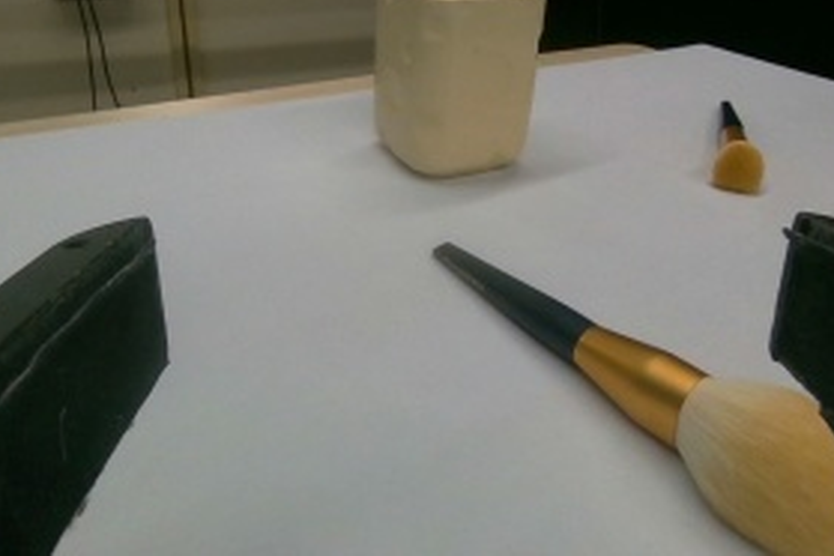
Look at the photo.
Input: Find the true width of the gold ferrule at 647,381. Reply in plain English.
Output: Width-wise, the gold ferrule at 647,381 comes in at 2.2 cm.
